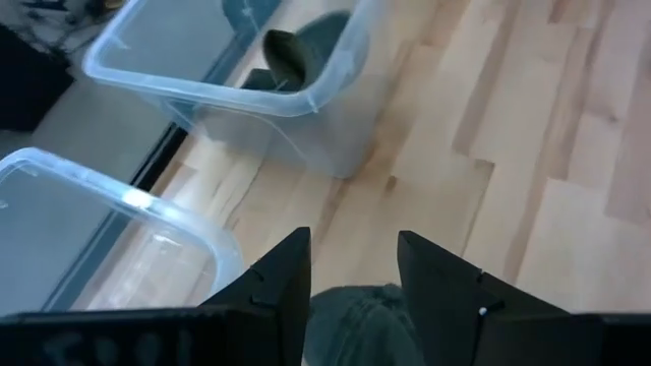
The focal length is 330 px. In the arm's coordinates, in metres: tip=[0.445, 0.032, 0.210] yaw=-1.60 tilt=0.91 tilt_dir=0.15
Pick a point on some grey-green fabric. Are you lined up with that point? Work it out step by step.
Grey-green fabric: at (360, 331)
Going straight down, the gripper lands at: (386, 310)
Error right in the picture: about -0.017 m
Error up in the picture: about -0.011 m
Picture right, in the arm's axes = (cos(yaw), sin(yaw)) = (cos(-1.60), sin(-1.60)) = (-0.029, -1.000)
Picture up, in the arm's axes = (-sin(yaw), cos(yaw)) = (1.000, -0.029)
Move = error right * picture right + error up * picture up = -0.017 * (-0.029, -1.000) + (-0.011) * (1.000, -0.029) = (-0.011, 0.017) m
New position = tip + move = (0.445, 0.032) + (-0.011, 0.017) = (0.434, 0.049) m
Length of the move = sqrt((-0.011)^2 + 0.017^2) = 0.02025 m
Lined up (within 0.02 m)? 0.02025 >= 0.02, so no
